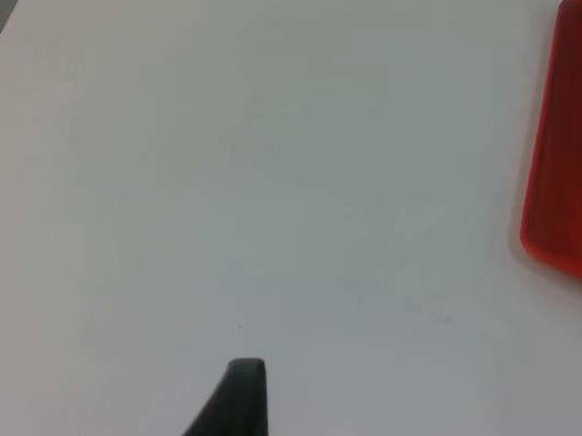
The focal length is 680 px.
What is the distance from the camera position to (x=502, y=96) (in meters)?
0.597

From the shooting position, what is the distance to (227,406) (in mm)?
98

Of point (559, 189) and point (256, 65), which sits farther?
point (256, 65)

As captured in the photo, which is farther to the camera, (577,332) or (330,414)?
(577,332)

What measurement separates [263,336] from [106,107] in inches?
10.56

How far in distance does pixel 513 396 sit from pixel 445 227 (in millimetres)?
135

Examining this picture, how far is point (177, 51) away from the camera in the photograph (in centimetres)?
64.3

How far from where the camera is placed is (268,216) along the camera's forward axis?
20.07 inches

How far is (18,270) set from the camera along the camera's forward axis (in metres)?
0.478

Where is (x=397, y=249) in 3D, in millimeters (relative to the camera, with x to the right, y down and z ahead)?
(76, 23, 489)

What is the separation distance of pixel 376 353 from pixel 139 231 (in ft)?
0.639

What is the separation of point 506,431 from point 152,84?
40.8 cm

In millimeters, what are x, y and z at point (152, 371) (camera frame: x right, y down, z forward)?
(-87, 97, 428)

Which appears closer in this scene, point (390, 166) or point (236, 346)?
point (236, 346)

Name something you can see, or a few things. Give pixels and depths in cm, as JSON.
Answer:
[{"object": "tray", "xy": [581, 163], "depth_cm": 54.5}]

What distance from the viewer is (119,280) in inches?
18.60

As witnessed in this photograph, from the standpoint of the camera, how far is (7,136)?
567mm

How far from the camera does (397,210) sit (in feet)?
1.680
